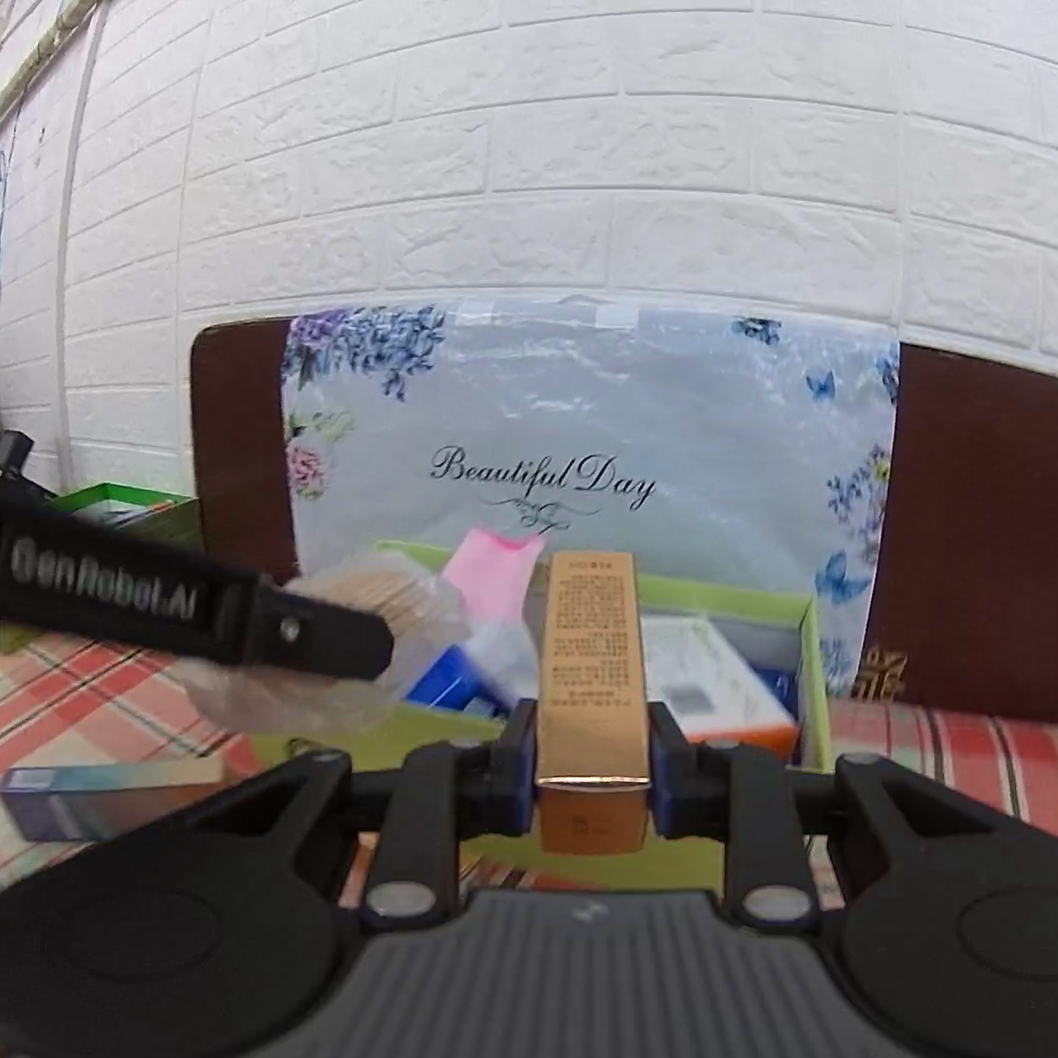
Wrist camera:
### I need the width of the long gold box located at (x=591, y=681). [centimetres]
2.1 cm

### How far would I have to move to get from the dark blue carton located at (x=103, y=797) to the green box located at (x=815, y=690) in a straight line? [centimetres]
34.2 cm

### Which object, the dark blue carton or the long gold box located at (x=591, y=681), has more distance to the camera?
the dark blue carton

